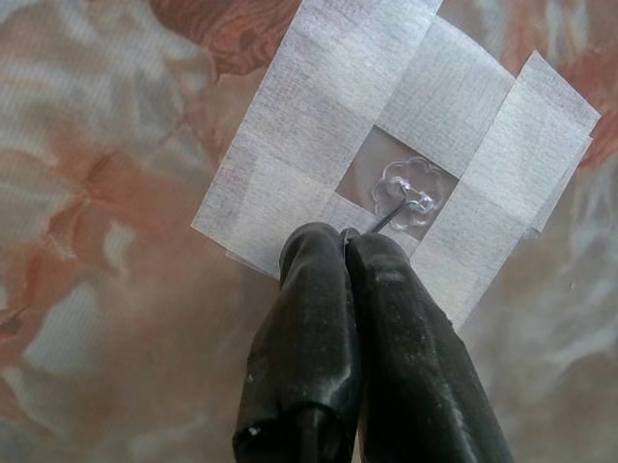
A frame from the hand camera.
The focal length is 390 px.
Input: Depth estimate for pixel (231, 230), please.
A) 0.121 m
B) 0.529 m
C) 0.253 m
Output: A
Input: Depth estimate for pixel (155, 25), please.
A) 0.047 m
B) 0.069 m
C) 0.102 m
Output: C
Input: Depth estimate for pixel (270, 101), please.
A) 0.027 m
B) 0.111 m
C) 0.069 m
D) 0.043 m
Output: B
Input: Depth estimate for pixel (351, 64), please.
A) 0.061 m
B) 0.111 m
C) 0.204 m
Output: B
Input: Depth estimate for pixel (374, 340), please.
A) 0.028 m
B) 0.277 m
C) 0.061 m
D) 0.130 m
Output: C
